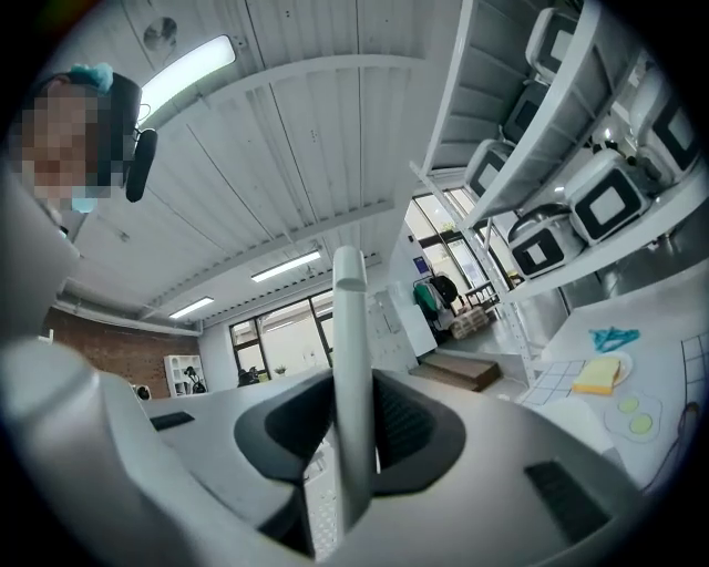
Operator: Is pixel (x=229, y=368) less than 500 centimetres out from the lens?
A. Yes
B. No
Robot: A
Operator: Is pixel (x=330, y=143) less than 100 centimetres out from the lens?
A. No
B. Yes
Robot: A
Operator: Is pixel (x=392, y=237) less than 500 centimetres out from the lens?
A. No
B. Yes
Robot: B
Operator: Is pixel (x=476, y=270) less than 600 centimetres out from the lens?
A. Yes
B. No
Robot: A
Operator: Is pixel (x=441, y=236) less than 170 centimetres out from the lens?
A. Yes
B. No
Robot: B
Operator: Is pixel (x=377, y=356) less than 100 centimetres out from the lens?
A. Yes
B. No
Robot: B
